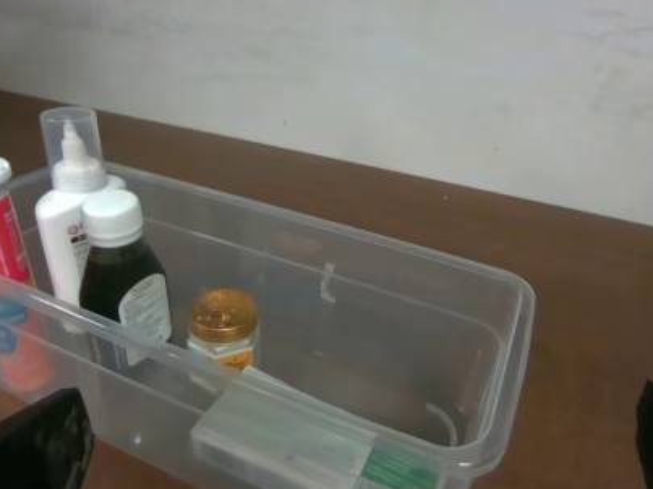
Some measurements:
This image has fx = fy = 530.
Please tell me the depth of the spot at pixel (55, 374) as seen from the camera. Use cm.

about 28.2 centimeters

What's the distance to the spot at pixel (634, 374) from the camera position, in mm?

about 362 millimeters

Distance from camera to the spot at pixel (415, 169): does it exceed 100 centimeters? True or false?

false

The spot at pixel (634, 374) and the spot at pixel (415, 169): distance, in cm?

about 34.7 centimeters

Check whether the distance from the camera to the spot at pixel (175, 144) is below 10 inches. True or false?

false

